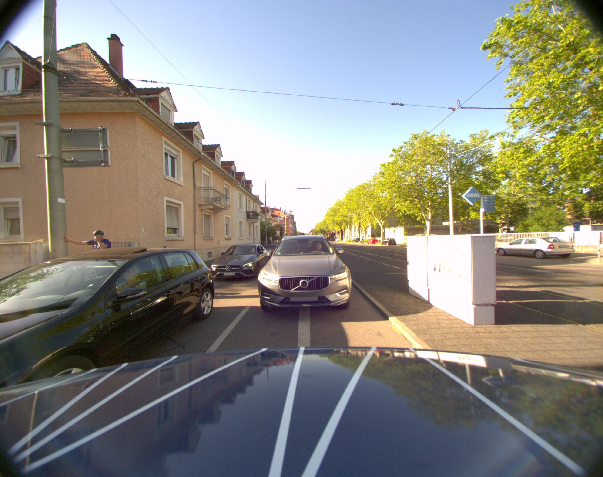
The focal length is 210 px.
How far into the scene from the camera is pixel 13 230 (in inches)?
383

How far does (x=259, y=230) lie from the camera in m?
33.3

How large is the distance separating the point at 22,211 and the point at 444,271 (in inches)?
624

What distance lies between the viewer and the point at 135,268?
2965mm

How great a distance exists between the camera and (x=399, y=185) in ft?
89.5

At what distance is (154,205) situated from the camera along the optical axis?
10.3 m

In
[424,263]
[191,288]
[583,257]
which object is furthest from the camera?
[583,257]

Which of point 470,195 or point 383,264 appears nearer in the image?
point 383,264

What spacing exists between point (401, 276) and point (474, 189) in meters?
22.9

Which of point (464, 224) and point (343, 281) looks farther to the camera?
point (464, 224)

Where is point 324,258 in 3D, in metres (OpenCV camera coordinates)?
(0.63, 0.52, 6.21)

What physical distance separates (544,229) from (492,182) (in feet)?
21.9

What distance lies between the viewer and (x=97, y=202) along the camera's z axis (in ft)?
30.2

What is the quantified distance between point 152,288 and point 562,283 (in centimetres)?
1058

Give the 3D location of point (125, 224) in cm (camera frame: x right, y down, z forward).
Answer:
(-772, -71, 925)

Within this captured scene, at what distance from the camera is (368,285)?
269 inches

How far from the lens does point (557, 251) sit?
43.3 feet

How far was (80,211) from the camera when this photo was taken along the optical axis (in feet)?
30.2

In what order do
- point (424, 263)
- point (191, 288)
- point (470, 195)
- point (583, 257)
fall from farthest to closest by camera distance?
point (470, 195)
point (583, 257)
point (424, 263)
point (191, 288)

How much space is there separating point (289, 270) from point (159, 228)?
947 cm

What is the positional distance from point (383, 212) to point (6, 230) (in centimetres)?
5333

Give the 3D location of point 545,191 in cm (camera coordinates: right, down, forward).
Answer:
(4997, -1018, 4359)
